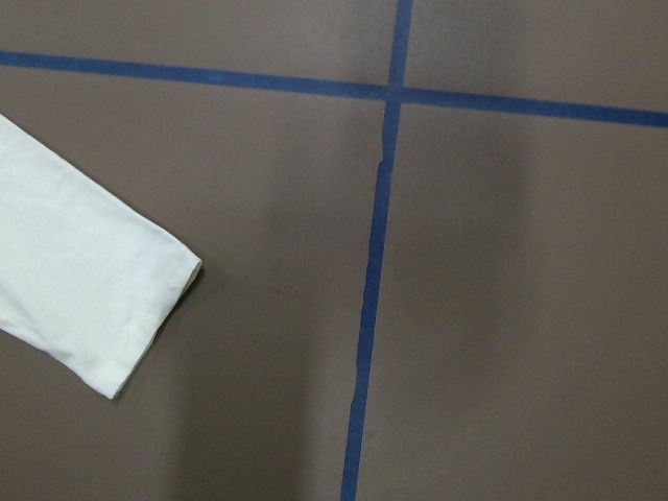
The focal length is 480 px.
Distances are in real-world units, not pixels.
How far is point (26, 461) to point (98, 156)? Approximately 8.6 in.
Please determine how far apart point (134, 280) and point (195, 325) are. Approximately 2.0 in.
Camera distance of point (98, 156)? Approximately 13.0 in.
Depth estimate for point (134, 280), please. Approximately 12.8 in.
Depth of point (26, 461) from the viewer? Approximately 13.1 in.
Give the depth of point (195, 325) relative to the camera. Approximately 12.9 in.
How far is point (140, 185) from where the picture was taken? Approximately 13.0 in.
